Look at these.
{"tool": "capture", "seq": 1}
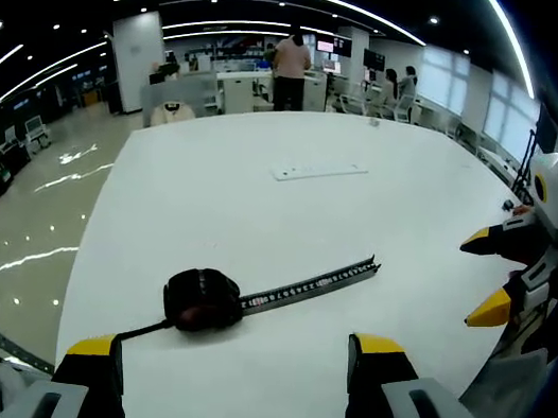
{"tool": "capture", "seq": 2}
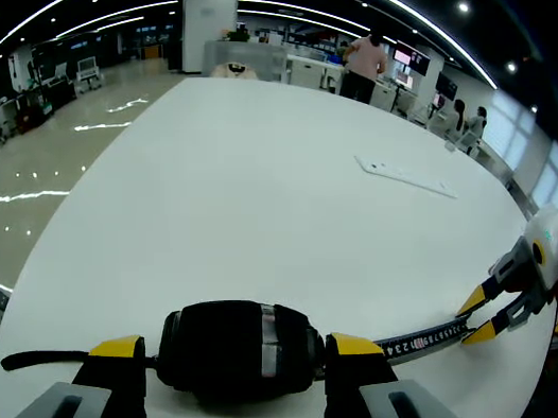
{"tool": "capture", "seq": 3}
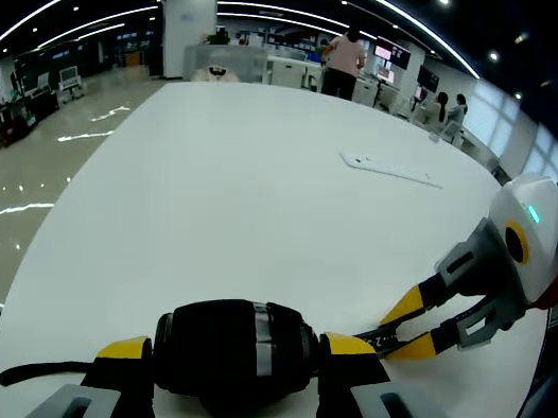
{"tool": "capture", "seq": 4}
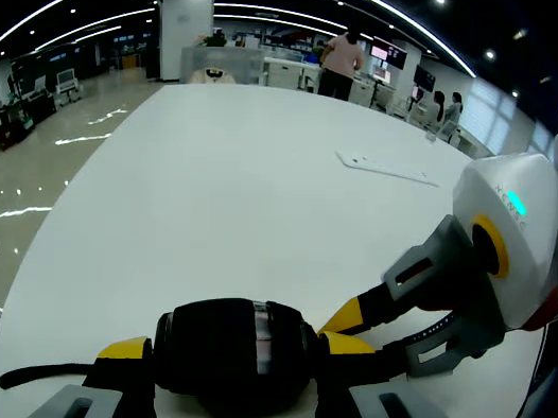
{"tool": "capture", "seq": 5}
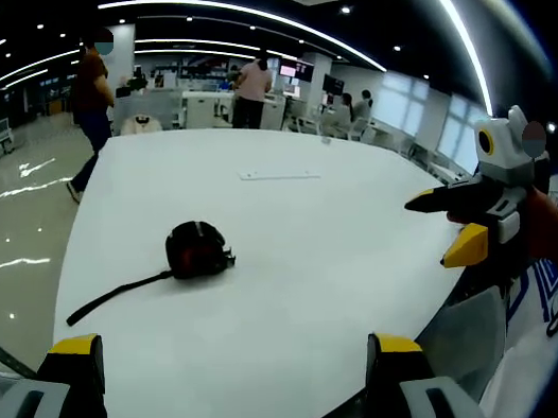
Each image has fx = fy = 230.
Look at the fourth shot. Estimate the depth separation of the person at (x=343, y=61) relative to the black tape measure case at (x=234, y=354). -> about 229.5 centimeters
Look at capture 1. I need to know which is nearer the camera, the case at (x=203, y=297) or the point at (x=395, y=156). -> the case at (x=203, y=297)
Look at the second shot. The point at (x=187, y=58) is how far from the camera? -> about 388.3 centimeters
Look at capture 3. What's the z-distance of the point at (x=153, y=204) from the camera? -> about 22.4 centimeters
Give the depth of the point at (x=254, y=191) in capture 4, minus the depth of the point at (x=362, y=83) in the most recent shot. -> -529.0 centimeters
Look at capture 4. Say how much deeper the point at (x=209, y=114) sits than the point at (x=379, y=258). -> about 22.0 centimeters
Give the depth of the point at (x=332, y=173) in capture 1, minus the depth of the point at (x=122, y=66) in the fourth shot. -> -333.1 centimeters
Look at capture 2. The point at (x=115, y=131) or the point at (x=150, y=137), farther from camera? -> the point at (x=115, y=131)
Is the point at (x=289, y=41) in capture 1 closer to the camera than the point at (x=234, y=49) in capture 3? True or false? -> false
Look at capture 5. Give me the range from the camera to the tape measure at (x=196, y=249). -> about 28.8 centimeters
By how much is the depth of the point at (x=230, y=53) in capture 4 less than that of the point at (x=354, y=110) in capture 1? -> 260.0 centimeters
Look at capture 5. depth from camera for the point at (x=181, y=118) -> about 288.5 centimeters
